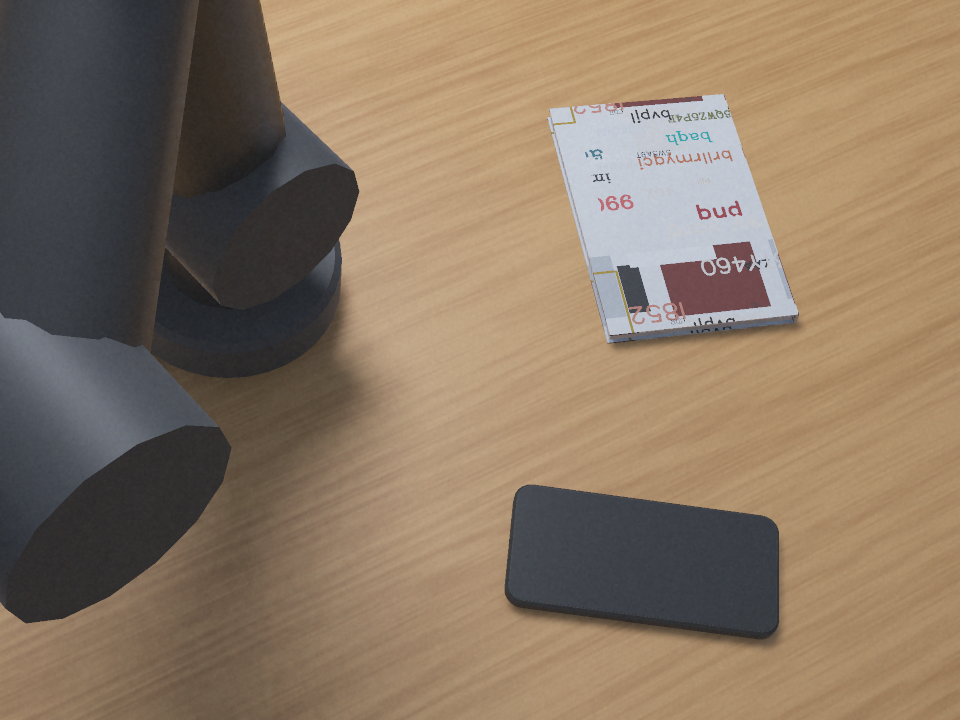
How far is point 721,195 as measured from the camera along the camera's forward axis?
1.01m

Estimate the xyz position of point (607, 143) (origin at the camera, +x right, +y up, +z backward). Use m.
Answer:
(0.082, 0.139, -1.019)

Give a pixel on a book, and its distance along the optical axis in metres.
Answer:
[669,218], 0.993 metres

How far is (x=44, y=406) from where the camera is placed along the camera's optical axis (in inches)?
21.35

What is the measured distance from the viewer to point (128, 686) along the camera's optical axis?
81.5 cm

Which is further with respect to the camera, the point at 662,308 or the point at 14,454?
the point at 662,308

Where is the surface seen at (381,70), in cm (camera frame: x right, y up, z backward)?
(-6.5, 19.0, -104.5)

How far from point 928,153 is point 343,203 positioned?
1.395 ft

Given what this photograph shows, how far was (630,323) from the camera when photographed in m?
0.95

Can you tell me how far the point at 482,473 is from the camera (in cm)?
89.8

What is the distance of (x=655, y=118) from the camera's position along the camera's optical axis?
40.71 inches

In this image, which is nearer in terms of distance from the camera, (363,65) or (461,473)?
(461,473)

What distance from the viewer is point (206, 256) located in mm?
806

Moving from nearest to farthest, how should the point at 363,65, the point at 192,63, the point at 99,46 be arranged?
the point at 99,46 < the point at 192,63 < the point at 363,65

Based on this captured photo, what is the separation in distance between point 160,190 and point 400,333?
0.36 m

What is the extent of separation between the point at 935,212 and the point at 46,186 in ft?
2.12

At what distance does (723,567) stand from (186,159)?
36.3 cm

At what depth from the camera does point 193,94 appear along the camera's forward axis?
0.72 m
